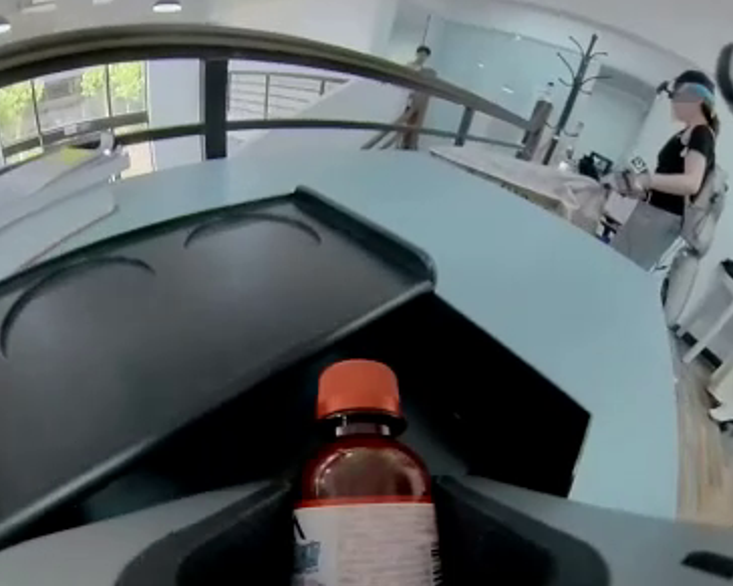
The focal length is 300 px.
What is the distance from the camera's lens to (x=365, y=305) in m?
0.145

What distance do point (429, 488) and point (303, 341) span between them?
0.238ft

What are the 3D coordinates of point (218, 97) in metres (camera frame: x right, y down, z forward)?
(-0.349, -0.481, 0.641)

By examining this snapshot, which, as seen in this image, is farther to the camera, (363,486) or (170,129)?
(170,129)

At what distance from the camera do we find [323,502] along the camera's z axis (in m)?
0.068

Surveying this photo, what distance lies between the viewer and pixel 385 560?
57 mm

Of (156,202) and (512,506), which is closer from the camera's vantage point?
(512,506)

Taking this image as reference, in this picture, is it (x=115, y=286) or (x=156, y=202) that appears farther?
(x=156, y=202)

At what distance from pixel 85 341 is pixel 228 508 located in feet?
0.319

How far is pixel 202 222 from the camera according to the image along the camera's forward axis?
7.22 inches

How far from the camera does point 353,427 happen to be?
0.082m

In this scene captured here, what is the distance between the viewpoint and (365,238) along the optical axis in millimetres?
200

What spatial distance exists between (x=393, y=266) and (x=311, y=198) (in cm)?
9.6

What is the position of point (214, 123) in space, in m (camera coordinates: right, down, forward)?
(-0.367, -0.426, 0.668)

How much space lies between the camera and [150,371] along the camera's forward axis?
3.69 inches

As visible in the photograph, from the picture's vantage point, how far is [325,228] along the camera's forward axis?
0.670 ft

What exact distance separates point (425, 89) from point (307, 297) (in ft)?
4.417

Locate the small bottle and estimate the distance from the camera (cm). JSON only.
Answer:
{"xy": [369, 576], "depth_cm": 5.5}
